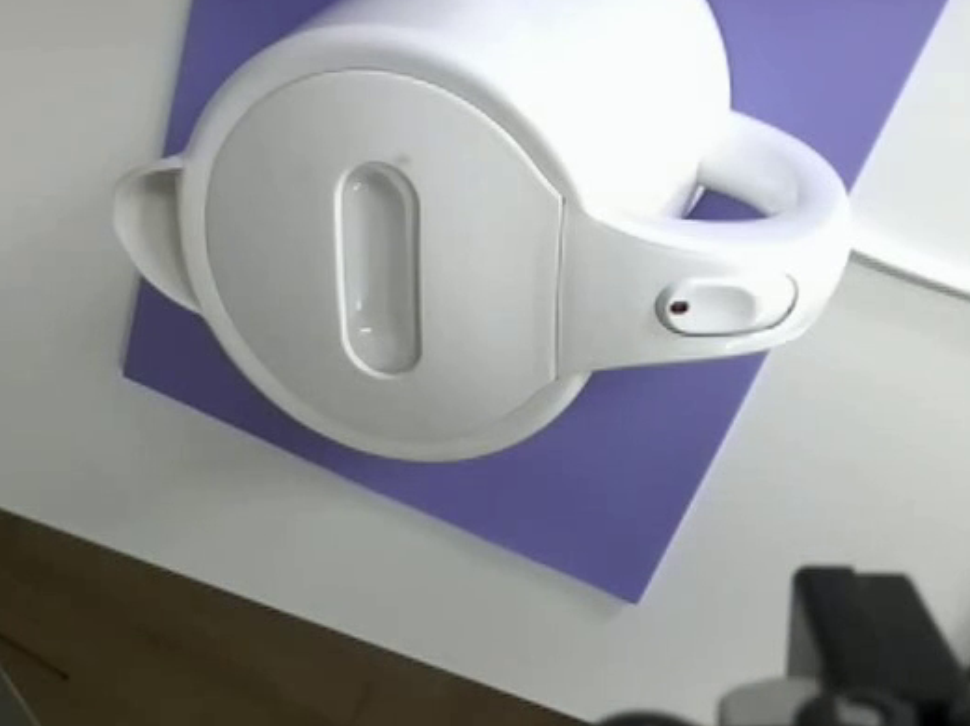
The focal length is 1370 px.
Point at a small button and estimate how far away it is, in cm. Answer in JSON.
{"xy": [727, 306], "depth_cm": 35.7}
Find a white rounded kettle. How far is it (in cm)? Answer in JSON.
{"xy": [412, 228], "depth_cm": 35.3}
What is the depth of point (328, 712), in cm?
181.8
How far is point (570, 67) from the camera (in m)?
0.36
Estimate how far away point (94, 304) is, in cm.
60.7
